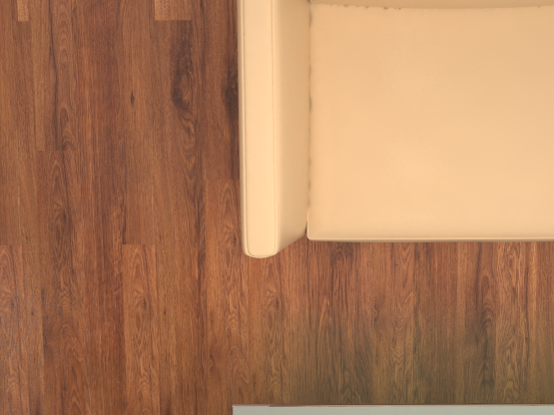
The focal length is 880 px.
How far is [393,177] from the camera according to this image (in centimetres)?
218

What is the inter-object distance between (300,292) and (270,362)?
0.23 meters

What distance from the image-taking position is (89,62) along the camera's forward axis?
8.68 feet

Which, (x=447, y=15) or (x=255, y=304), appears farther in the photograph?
(x=255, y=304)

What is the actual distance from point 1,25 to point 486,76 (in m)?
1.42

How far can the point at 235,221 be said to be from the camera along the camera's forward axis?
8.68 feet

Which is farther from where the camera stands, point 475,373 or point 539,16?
point 475,373

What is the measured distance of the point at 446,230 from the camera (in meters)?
2.19

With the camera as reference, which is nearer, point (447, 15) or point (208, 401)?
point (447, 15)

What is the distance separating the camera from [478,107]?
7.10ft

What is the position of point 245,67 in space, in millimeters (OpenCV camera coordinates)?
(-64, -285, 1825)

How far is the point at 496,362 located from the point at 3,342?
4.92ft

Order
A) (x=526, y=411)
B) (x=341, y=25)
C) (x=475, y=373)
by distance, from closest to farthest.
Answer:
(x=526, y=411)
(x=341, y=25)
(x=475, y=373)

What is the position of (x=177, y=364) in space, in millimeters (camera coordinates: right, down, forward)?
(-303, 479, 2681)

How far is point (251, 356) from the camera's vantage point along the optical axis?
2665mm

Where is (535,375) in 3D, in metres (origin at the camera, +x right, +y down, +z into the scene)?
(0.78, 0.51, 2.61)

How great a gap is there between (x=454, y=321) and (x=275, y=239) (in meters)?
0.98

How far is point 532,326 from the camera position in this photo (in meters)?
2.60

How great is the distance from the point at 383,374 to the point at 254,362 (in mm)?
396

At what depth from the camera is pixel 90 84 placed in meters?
2.65

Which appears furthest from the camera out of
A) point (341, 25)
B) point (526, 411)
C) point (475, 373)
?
point (475, 373)

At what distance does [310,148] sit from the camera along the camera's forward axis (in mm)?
2220

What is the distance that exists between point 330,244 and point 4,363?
3.47 ft
